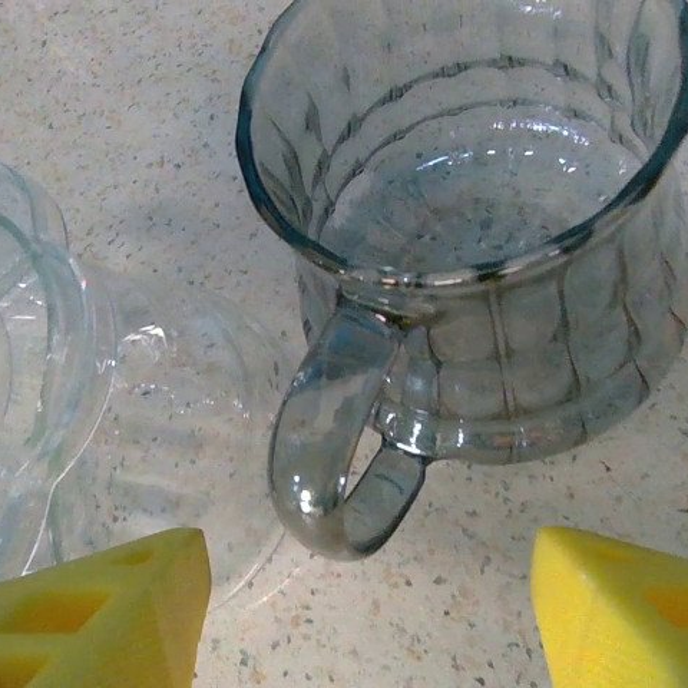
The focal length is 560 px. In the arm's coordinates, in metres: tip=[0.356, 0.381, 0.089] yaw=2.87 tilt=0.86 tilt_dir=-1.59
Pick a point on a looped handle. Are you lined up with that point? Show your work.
Looped handle: at (323, 419)
Going straight down, the gripper lands at: (440, 561)
Error right in the image ≈ -0.006 m
Error up in the image ≈ 0.023 m
Image right, in the arm's axes = (cos(yaw), sin(yaw)) = (cos(2.87), sin(2.87)) = (-0.963, 0.268)
Image up, in the arm's axes = (-sin(yaw), cos(yaw)) = (-0.268, -0.963)
Move = error right × image right + error up × image up = -0.006 × (-0.963, 0.268) + 0.023 × (-0.268, -0.963) = (0.000, -0.024) m
Goal = tip + move = (0.356, 0.381) + (0.000, -0.024) = (0.356, 0.357) m
Distance to move = √(0.000² + (-0.024)²) = 0.024 m
Lined up (within 0.02 m)? 0.024 ≥ 0.02, so no
